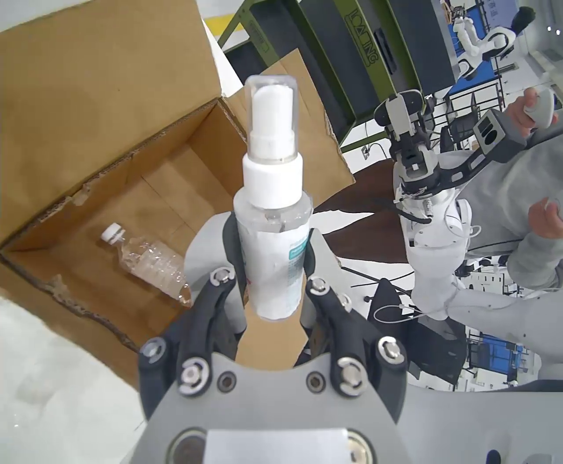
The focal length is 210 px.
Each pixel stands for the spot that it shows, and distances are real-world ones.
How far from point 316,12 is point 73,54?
1.216m

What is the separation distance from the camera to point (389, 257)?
0.735 meters

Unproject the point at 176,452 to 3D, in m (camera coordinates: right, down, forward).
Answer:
(-0.023, 0.052, 0.046)

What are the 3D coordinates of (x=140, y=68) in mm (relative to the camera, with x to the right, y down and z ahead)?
(-138, -170, 204)

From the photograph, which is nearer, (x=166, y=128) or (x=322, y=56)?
(x=166, y=128)

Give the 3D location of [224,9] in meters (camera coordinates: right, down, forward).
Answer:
(-0.300, -1.355, 1.174)

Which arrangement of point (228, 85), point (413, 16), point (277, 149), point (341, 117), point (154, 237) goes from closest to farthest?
point (277, 149) → point (154, 237) → point (228, 85) → point (413, 16) → point (341, 117)

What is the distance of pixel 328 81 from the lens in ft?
3.429

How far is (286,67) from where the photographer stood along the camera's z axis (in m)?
0.288

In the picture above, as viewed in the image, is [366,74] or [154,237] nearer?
[154,237]

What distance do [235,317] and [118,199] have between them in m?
0.349

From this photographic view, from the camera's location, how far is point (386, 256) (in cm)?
73.9

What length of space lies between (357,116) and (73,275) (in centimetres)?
132.1

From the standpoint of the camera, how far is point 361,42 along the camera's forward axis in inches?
23.96

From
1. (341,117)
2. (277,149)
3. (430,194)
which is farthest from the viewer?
(341,117)

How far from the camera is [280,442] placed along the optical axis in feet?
0.152

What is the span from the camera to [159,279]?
34.8 cm

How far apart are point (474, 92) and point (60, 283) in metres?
5.045

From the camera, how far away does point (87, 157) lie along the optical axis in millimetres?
190

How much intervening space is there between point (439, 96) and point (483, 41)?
1045mm

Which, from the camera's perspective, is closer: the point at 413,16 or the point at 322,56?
the point at 413,16

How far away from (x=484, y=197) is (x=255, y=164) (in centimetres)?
66.8

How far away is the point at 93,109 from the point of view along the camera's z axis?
0.593 ft
